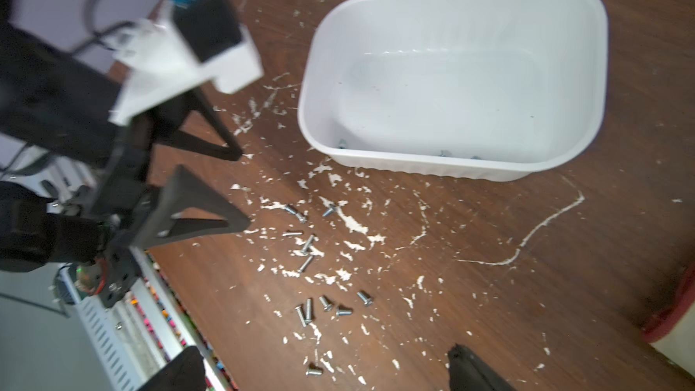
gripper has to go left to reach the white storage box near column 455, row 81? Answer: Nope
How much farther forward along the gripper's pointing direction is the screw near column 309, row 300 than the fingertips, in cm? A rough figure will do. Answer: The screw near column 309, row 300: 16 centimetres.
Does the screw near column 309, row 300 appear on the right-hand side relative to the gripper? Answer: Nope
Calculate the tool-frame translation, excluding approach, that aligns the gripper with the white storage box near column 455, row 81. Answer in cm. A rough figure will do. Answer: It's 14 centimetres to the right and 8 centimetres up.
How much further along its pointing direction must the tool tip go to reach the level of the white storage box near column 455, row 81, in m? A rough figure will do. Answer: 0.25 metres in the pointing direction.
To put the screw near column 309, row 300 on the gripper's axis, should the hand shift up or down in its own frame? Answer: For pointing at the screw near column 309, row 300, the required vertical shift in the gripper's own frame is down.
